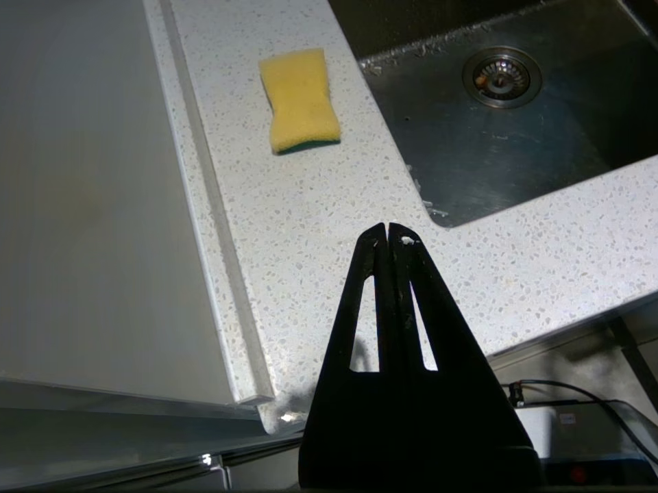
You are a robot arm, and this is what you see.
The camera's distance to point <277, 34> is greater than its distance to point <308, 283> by 10.2 centimetres.
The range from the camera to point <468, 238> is 34.5 centimetres.
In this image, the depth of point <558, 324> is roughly 31.3 centimetres.
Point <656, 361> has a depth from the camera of 95.5 centimetres.
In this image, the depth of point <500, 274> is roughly 33.2 centimetres.
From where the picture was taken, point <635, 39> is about 67.3 centimetres away.
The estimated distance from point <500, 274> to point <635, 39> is 60.2 centimetres.
